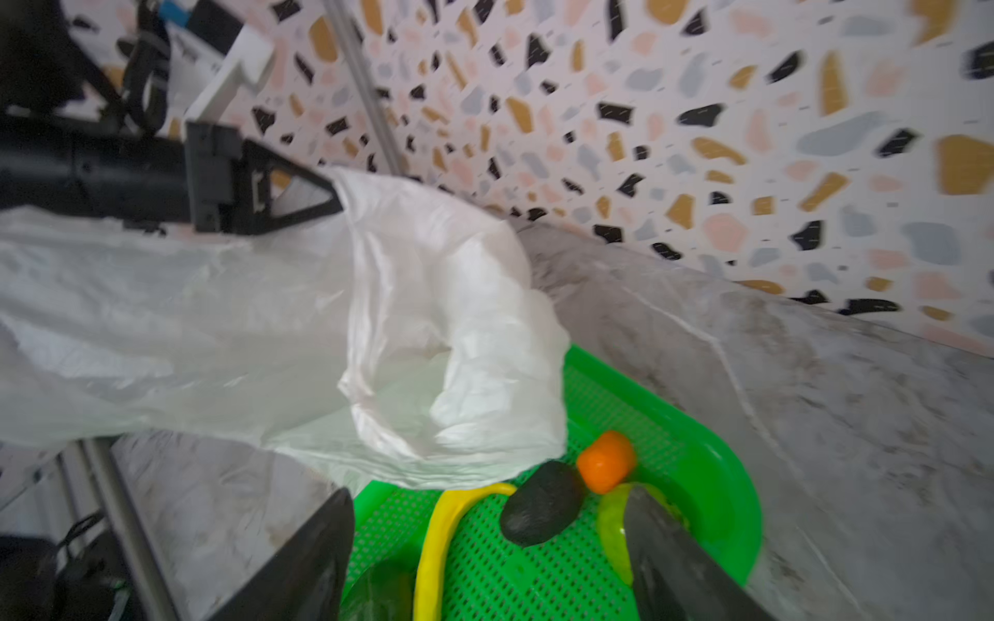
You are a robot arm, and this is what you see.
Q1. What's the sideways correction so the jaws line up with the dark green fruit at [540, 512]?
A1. 0.046 meters to the right.

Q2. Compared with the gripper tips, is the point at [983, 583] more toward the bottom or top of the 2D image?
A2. Bottom.

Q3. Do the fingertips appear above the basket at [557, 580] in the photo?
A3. Yes.

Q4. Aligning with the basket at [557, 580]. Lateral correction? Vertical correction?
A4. 0.064 meters to the right, 0.283 meters down.

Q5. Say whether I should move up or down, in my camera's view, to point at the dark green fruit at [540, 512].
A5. Down.

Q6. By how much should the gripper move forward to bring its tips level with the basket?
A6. Approx. 0.130 meters.

